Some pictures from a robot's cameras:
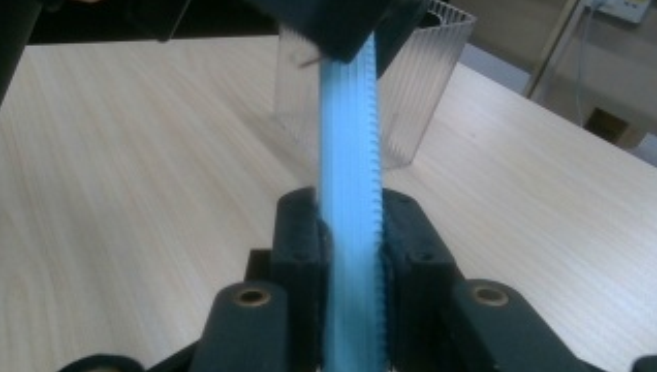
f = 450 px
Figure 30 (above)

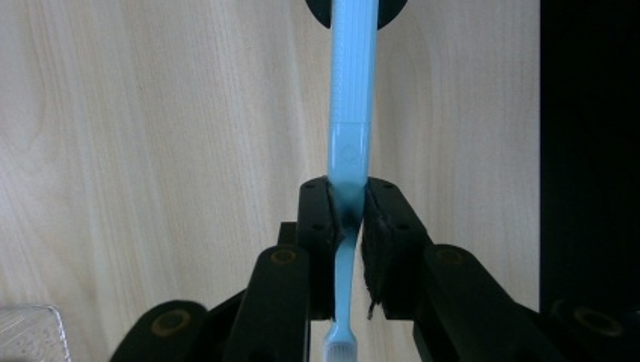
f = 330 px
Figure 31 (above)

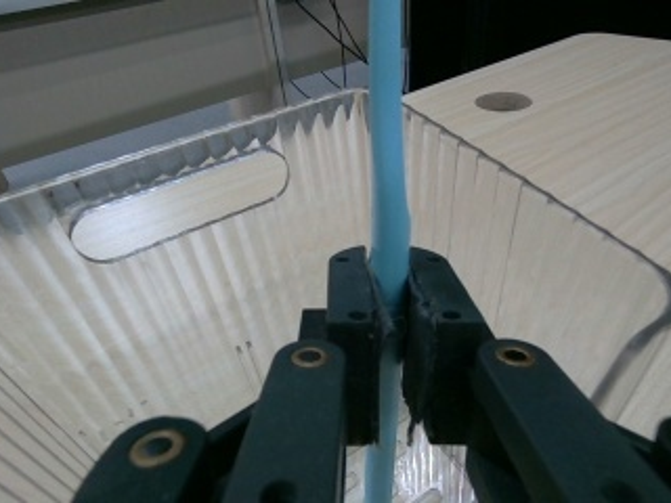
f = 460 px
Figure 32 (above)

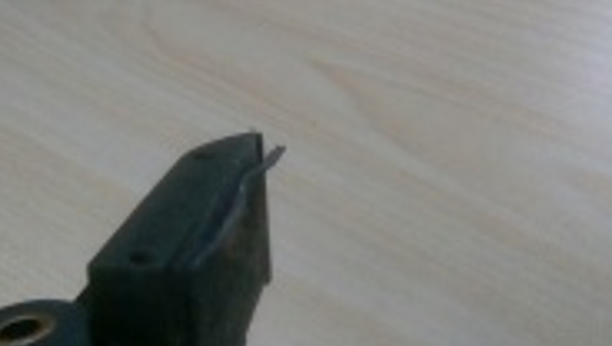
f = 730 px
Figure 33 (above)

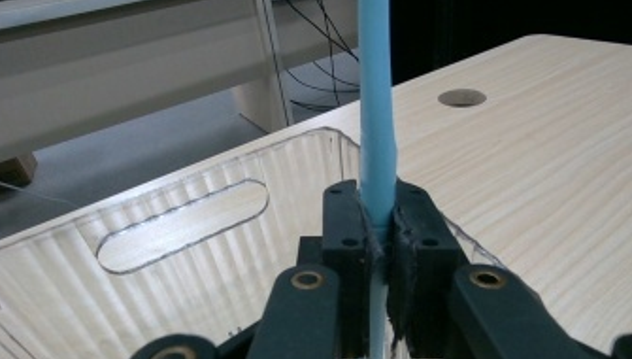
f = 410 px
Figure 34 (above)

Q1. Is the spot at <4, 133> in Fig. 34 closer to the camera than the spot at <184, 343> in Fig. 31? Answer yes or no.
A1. No.

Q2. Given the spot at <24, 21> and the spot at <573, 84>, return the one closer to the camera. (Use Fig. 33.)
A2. The spot at <573, 84>.

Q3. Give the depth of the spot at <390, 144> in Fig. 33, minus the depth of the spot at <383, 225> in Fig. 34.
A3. 10.8 cm.

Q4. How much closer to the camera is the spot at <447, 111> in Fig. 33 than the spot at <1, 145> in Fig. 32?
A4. 111.6 cm.

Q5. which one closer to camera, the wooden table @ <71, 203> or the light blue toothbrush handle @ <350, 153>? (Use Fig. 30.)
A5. The light blue toothbrush handle.

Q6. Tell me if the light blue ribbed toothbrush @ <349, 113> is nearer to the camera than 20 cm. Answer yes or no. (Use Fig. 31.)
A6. Yes.

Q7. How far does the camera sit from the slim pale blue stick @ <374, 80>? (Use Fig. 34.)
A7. 8.6 cm.

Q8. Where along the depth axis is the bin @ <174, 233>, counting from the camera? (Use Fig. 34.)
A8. 13.0 cm.

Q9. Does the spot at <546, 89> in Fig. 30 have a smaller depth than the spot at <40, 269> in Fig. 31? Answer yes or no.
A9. No.

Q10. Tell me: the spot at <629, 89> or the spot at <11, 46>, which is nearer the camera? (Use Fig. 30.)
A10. The spot at <11, 46>.

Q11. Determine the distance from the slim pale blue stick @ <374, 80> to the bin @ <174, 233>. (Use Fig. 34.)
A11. 8.1 cm.

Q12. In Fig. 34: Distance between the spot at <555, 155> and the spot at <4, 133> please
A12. 157.6 cm.

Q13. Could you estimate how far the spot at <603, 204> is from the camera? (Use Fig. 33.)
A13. 17.9 cm.

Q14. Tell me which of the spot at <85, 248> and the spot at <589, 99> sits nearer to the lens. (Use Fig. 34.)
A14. The spot at <85, 248>.

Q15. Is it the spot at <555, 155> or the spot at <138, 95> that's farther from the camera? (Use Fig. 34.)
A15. The spot at <138, 95>.

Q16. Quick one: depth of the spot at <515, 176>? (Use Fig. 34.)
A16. 29.3 cm.

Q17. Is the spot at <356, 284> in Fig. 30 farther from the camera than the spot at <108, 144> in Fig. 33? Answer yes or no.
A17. No.

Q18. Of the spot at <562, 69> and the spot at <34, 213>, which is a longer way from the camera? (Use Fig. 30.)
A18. The spot at <562, 69>.

